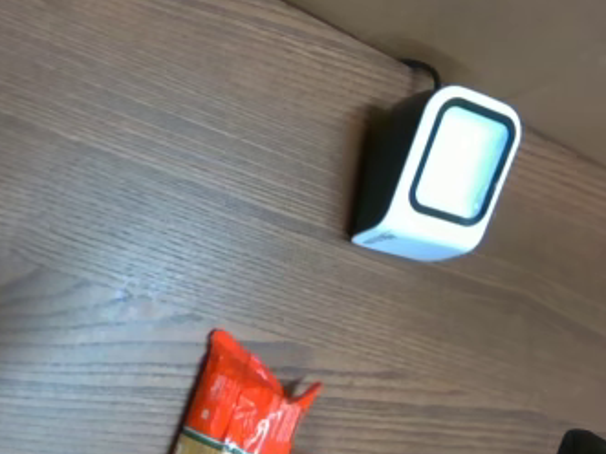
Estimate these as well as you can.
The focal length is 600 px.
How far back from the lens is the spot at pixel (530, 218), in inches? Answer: around 23.4 inches
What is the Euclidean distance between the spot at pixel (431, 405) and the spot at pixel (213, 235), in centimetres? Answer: around 24.4 centimetres
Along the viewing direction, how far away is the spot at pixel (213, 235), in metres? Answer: around 0.437 metres
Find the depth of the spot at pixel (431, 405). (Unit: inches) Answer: around 20.5 inches
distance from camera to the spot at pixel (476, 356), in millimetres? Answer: around 549 millimetres
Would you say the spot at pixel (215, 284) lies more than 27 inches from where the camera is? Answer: no
